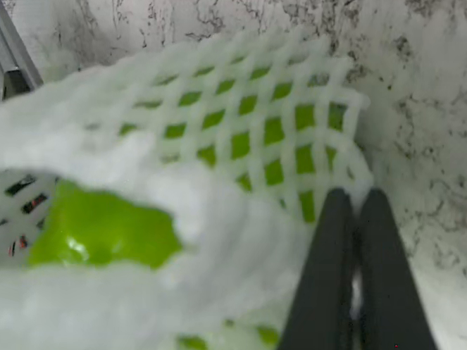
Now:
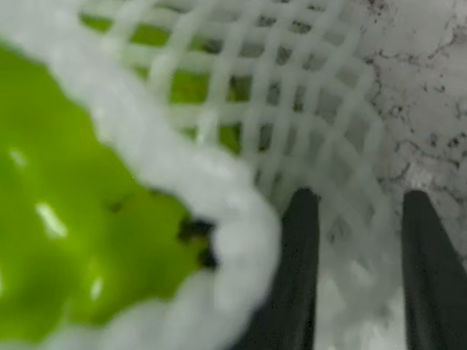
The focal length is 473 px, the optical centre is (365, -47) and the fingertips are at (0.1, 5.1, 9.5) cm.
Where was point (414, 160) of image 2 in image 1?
[446, 199]
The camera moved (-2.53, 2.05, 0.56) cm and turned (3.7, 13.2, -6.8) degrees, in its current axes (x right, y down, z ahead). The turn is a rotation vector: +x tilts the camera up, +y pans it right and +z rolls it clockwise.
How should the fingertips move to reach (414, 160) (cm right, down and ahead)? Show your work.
In image 1: (446, 199)
Lens distortion: small
Corrected for the turn = (446, 199) rotated by (-3.7, -13.2, 6.8) degrees = (305, 239)
Parallax in x = 305 - 414 = -109 px
Pixels from centre = 305 - 365 = -60 px
Depth = (focal length · move right - pixels from centre · move ahead) / parallax = (473 · (-2.53) - (-60) · 0.56) / (-109) = (-1196.69 - (-33.6)) / (-109) = -1163.09 / (-109) = 10.7 cm
Right of the camera ≈ 1.1 cm
Down from the camera ≈ 4.4 cm
Offset = (right, down, depth) - fingertips = (1.1, 4.4, 10.7) - (0.1, 5.1, 9.5) = (1.0, -0.7, 1.2) cm
Would the fingertips close on that exact spot? maybe
